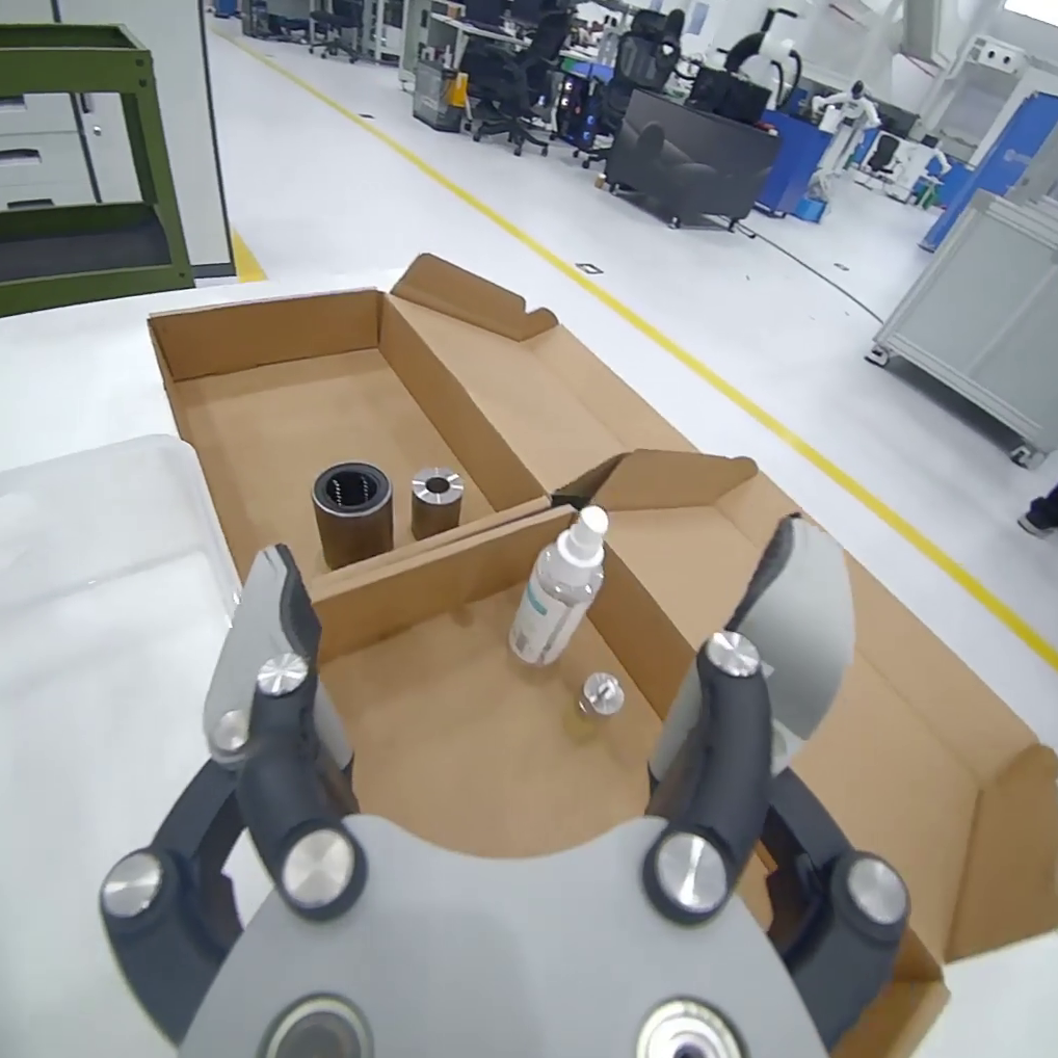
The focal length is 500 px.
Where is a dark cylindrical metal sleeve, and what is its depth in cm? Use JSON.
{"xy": [352, 497], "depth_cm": 35.2}
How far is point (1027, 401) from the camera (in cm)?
211.0
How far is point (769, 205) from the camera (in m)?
4.143
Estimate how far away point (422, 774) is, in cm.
29.4
